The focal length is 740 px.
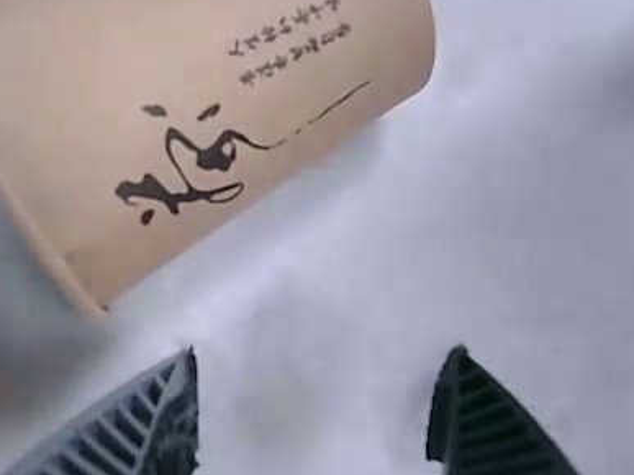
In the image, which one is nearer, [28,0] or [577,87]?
[28,0]

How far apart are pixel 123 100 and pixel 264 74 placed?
0.083 feet

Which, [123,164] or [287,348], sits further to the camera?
[287,348]

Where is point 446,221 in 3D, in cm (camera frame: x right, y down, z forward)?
(2.8, -0.3, 16.8)

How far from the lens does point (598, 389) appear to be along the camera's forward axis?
15.4cm

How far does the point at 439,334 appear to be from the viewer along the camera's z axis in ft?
0.530

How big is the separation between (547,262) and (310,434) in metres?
0.062

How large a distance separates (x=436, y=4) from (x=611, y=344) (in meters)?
0.088

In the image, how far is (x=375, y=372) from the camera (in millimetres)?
161

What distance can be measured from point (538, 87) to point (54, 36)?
0.357 feet

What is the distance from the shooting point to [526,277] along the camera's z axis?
16.2 centimetres

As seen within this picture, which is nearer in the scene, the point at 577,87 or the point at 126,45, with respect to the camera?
the point at 126,45

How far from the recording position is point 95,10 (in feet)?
0.386

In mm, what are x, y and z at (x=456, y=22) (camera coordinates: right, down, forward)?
(33, -51, 182)

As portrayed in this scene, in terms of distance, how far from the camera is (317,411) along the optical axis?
0.527 ft

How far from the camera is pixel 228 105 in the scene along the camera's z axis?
0.125 metres

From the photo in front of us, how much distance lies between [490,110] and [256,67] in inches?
2.70

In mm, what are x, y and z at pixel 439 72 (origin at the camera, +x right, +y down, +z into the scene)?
(29, -39, 179)

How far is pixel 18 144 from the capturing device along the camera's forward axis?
0.110 meters

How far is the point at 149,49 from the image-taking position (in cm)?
11.9

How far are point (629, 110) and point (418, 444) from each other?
8.5 cm
